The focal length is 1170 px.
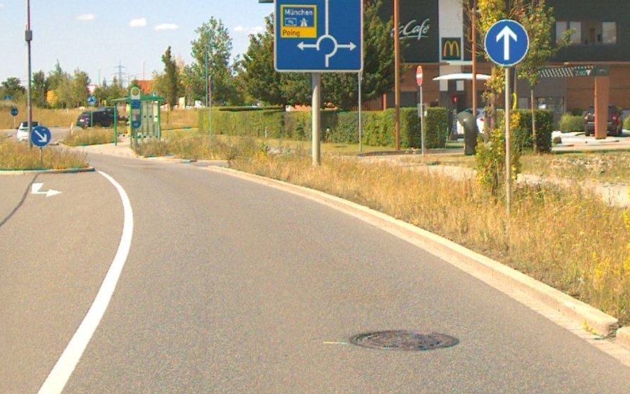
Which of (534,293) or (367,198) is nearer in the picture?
(534,293)

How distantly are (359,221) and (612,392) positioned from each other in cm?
1093

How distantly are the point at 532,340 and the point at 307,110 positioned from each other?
50045mm

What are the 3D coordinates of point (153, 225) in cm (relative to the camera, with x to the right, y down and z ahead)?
(-236, 39, 1726)

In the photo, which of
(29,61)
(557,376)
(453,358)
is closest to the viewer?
(557,376)

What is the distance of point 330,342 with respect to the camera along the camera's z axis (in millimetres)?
8221

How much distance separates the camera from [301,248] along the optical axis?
14.0 m

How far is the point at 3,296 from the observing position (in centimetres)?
1040

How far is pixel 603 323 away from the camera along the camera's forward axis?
337 inches

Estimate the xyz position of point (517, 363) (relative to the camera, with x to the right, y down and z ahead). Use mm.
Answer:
(1276, 990, 7407)

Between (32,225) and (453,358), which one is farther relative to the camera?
(32,225)

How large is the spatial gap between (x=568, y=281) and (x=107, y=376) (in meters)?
4.73

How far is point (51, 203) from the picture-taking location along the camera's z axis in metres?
22.1

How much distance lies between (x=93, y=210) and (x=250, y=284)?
9.73 metres

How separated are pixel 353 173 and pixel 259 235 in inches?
368

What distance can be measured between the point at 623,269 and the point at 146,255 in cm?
616

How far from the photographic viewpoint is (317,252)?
13593 mm

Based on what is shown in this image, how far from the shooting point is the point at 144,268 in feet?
40.1

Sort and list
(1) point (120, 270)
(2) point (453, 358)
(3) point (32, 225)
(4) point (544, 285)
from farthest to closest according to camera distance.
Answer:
(3) point (32, 225) > (1) point (120, 270) > (4) point (544, 285) > (2) point (453, 358)

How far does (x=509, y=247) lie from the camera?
12636mm

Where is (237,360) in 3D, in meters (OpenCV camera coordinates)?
(-0.49, 1.00, 7.60)

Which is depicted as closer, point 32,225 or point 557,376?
point 557,376

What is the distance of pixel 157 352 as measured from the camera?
25.6ft
